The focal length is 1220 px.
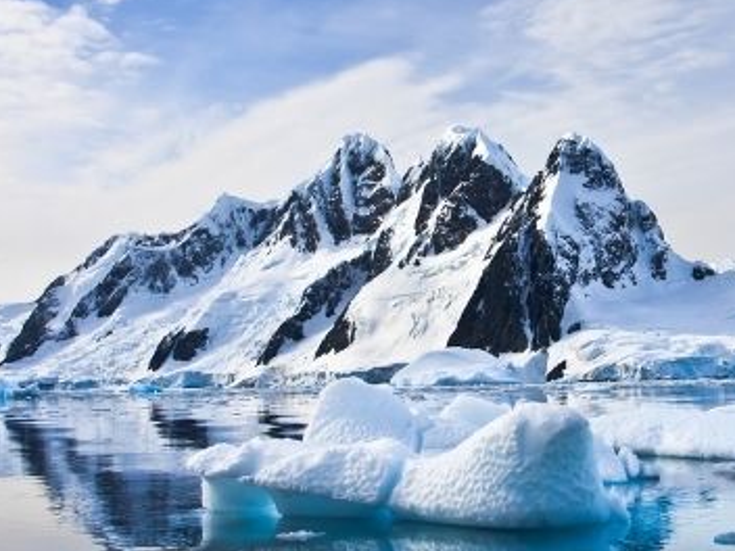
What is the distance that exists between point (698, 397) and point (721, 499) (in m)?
45.0

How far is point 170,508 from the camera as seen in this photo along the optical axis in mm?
23100

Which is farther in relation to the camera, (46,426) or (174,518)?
(46,426)

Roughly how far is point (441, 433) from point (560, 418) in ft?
41.1

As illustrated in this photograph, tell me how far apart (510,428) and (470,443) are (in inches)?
52.4

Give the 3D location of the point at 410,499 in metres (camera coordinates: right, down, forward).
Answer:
(0.69, 3.60, 19.62)

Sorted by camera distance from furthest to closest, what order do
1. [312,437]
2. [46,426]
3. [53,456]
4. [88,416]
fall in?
[88,416] → [46,426] → [53,456] → [312,437]

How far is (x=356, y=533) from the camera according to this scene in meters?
19.3

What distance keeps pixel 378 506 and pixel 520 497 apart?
106 inches

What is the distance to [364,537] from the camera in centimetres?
1889

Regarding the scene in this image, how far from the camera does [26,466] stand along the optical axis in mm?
33286

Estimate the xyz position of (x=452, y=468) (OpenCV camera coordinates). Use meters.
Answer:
(1.35, 3.07, 19.40)

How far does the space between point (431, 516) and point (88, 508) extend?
7.38 metres

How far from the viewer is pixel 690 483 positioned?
25.1 meters

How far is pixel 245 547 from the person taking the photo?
718 inches

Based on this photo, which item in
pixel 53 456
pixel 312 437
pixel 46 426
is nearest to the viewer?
pixel 312 437

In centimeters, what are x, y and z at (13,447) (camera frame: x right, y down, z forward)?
(-1132, 555, 4064)

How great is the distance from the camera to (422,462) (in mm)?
20474

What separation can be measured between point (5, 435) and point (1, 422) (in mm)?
11788

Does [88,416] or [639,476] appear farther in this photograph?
[88,416]

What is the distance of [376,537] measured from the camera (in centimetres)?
1884

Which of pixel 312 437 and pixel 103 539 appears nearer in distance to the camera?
pixel 103 539

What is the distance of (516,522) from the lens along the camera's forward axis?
18558 mm
